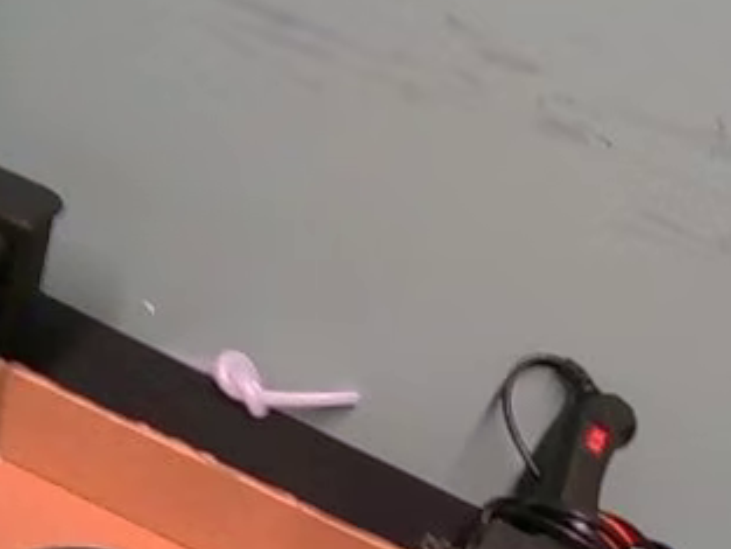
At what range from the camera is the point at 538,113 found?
0.350 meters

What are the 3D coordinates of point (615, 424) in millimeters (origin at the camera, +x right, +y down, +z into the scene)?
(98, 59, 352)

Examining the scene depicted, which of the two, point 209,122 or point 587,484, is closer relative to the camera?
point 587,484

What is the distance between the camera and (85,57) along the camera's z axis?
41.4 centimetres

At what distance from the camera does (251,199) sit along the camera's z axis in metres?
0.405

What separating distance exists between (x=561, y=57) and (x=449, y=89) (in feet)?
0.145

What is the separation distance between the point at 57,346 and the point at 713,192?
0.282 metres

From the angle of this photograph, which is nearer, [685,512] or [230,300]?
[685,512]

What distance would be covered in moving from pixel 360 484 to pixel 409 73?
0.170m

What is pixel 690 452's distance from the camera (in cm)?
36.7

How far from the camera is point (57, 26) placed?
0.413 meters

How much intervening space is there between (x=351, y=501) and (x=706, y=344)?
0.158m

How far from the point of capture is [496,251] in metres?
0.372

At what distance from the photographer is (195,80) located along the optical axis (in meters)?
0.397

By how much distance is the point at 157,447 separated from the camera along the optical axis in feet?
1.038

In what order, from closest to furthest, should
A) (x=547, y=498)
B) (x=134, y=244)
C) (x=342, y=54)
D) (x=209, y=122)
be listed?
(x=547, y=498) → (x=342, y=54) → (x=209, y=122) → (x=134, y=244)

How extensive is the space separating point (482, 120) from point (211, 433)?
17.1cm

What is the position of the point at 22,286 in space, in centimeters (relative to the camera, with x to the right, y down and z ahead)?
(-11.8, 0.5, 32.8)

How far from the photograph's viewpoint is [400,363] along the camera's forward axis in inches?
15.86

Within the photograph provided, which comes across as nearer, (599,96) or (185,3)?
(599,96)

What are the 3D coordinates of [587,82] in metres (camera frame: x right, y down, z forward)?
(0.081, -0.069, 0.340)

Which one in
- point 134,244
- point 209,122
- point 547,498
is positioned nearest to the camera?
point 547,498

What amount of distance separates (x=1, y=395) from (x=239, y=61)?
0.160m
